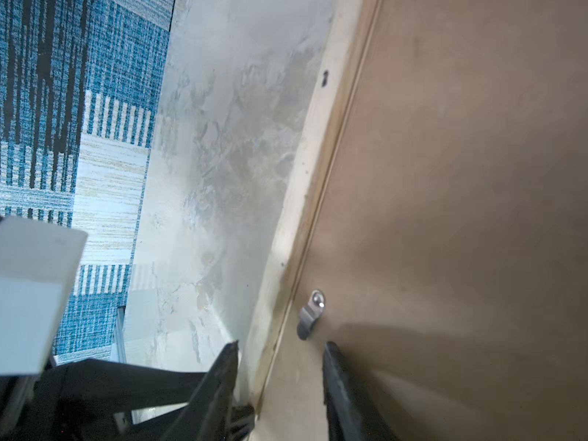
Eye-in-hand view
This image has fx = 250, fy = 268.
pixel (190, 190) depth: 26.3 centimetres.
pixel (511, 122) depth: 6.6 centimetres.
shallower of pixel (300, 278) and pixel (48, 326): Pixel (48, 326).
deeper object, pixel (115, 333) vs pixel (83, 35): Pixel (115, 333).
